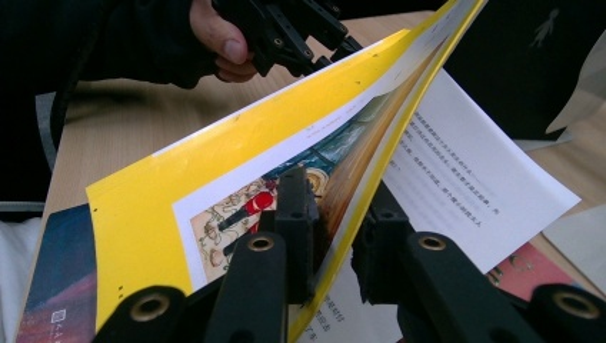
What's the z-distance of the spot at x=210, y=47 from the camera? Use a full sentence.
From the lens, the spot at x=210, y=47 is about 24.6cm away.
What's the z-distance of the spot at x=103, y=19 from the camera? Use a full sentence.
From the lens, the spot at x=103, y=19 is about 27.3cm away.
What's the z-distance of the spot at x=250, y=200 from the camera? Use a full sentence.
From the lens, the spot at x=250, y=200 is about 14.8cm away.
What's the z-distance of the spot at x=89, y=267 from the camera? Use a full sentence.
From the lens, the spot at x=89, y=267 is about 15.5cm away.
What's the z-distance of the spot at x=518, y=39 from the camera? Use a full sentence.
From the lens, the spot at x=518, y=39 is about 24.3cm away.
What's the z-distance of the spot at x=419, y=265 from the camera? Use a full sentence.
From the lens, the spot at x=419, y=265 is about 6.3cm away.
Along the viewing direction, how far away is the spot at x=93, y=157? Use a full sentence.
Measured from the camera, the spot at x=93, y=157 is 27.8cm away.
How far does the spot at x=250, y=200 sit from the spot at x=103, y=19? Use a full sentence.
Taking depth into account, the spot at x=103, y=19 and the spot at x=250, y=200 are 24.8cm apart.
